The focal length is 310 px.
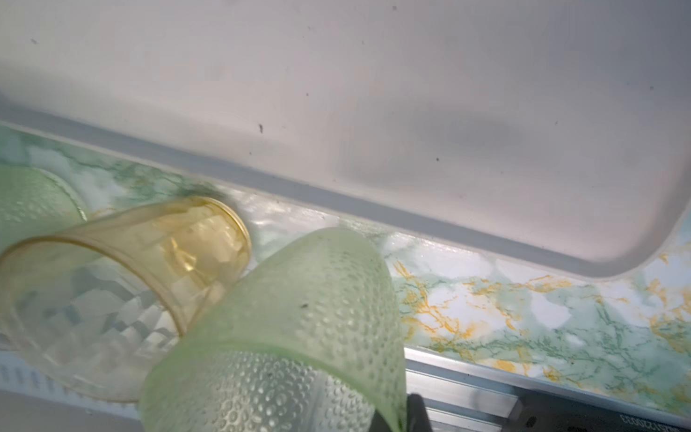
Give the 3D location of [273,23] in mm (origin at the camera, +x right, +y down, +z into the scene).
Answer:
(-31, -83, 158)

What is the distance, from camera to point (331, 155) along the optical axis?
0.17m

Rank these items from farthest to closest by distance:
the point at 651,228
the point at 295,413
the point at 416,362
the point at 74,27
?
the point at 416,362 > the point at 74,27 > the point at 651,228 > the point at 295,413

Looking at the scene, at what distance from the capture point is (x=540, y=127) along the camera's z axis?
14.7cm

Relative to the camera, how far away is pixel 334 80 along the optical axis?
16.0 centimetres

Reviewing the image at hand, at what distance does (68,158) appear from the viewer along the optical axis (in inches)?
8.13

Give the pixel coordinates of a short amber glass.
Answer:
(124, 277)

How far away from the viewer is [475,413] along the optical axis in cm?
21.8

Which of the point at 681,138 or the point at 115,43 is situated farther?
the point at 115,43

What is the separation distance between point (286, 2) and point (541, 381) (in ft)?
0.86

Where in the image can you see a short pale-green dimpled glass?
(279, 390)

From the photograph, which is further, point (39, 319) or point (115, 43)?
point (115, 43)

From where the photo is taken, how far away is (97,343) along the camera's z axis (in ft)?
0.53

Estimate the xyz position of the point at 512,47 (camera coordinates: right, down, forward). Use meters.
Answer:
(0.078, -0.073, 0.140)

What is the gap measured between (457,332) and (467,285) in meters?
0.03

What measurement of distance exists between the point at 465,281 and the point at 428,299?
2.6 centimetres

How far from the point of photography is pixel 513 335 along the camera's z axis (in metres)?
0.19

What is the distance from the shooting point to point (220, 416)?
107 millimetres

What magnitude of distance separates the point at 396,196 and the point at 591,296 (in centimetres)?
13.6
